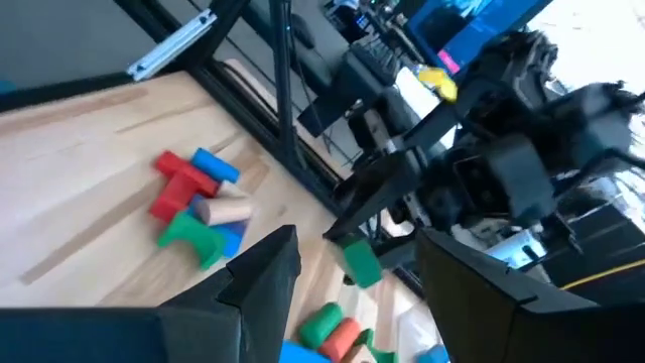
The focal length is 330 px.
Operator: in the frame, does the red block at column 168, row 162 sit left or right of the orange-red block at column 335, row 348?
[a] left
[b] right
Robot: [a]
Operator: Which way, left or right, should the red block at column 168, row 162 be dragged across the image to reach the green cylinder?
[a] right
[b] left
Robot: [a]
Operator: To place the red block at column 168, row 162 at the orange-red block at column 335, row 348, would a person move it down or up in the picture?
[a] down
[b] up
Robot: [a]
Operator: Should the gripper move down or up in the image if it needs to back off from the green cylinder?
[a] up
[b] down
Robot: [a]
